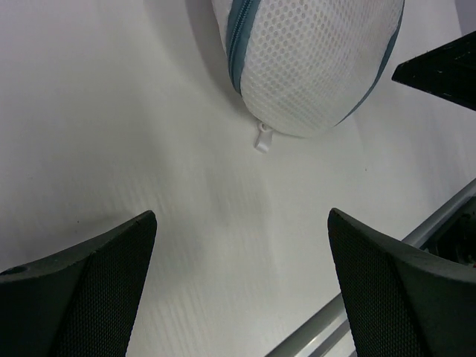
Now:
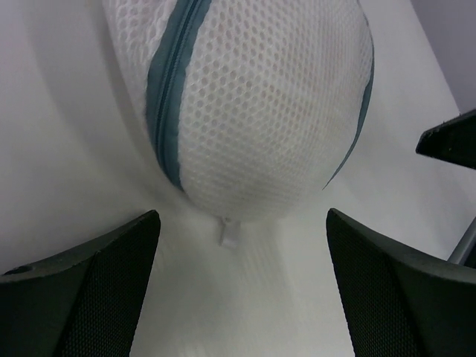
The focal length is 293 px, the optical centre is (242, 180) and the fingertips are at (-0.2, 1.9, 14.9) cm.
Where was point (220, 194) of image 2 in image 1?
[267, 97]
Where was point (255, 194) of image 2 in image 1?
[292, 105]
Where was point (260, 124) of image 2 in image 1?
[308, 42]
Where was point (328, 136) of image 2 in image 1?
[355, 68]
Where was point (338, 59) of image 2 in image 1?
[374, 2]
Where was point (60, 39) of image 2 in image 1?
out of view
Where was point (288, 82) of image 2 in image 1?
[334, 12]
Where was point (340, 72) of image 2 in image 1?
[374, 13]
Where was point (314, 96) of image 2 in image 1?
[350, 28]
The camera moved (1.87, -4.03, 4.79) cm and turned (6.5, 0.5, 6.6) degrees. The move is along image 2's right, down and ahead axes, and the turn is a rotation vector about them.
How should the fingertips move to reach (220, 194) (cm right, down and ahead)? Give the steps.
In image 1: (267, 97)
Lens distortion: small
Corrected for the turn = (267, 97) rotated by (-6.5, -0.5, -6.6) degrees = (256, 130)
Parallax in y = 130 - 194 = -64 px
Pixels from centre = 130 - 180 = -50 px
Depth = (focal length * move down - pixels from centre * move ahead) / parallax = (293 * (-4.03) - (-50) * 4.79) / (-64) = (-1180.79 - (-239.5)) / (-64) = -941.29 / (-64) = 14.7 cm
Right of the camera = (x - centre x) * depth / focal length = (220 - 242) * 14.7 / 293 = -1.1 cm
Down from the camera = (y - centre y) * depth / focal length = (194 - 180) * 14.7 / 293 = 0.7 cm
Offset = (right, down, depth) - fingertips = (-1.1, 0.7, 14.7) - (-0.2, 1.9, 14.9) = (-0.9, -1.2, -0.2) cm
Between the fingers? maybe
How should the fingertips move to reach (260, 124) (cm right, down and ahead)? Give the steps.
In image 1: (308, 42)
Lens distortion: small
Corrected for the turn = (308, 42) rotated by (-6.5, -0.5, -6.6) degrees = (289, 75)
Parallax in y = 75 - 124 = -49 px
Pixels from centre = 75 - 180 = -105 px
Depth = (focal length * move down - pixels from centre * move ahead) / parallax = (293 * (-4.03) - (-105) * 4.79) / (-49) = (-1180.79 - (-502.95)) / (-49) = -677.84 / (-49) = 13.8 cm
Right of the camera = (x - centre x) * depth / focal length = (260 - 242) * 13.8 / 293 = 0.8 cm
Down from the camera = (y - centre y) * depth / focal length = (124 - 180) * 13.8 / 293 = -2.6 cm
Offset = (right, down, depth) - fingertips = (0.8, -2.6, 13.8) - (-0.2, 1.9, 14.9) = (1.0, -4.5, -1.1) cm
Between the fingers? no
